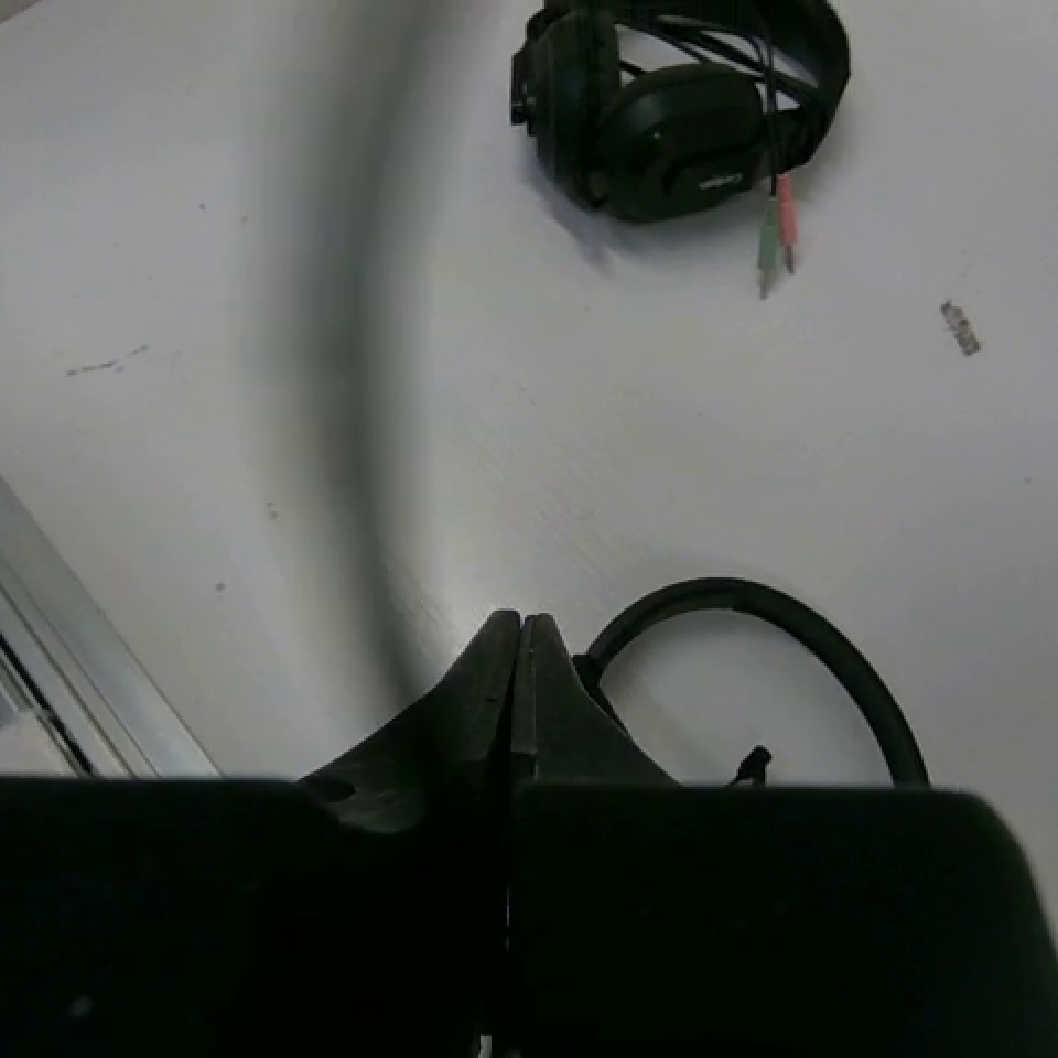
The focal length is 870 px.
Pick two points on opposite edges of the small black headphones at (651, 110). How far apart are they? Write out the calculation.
Actual size ≈ 16.0 cm
Endpoints: (512, 110), (834, 110)
Size in the image = 834 − 512 = 322 px
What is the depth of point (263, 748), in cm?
34.9
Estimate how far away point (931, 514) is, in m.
0.38
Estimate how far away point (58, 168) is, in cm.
47.7
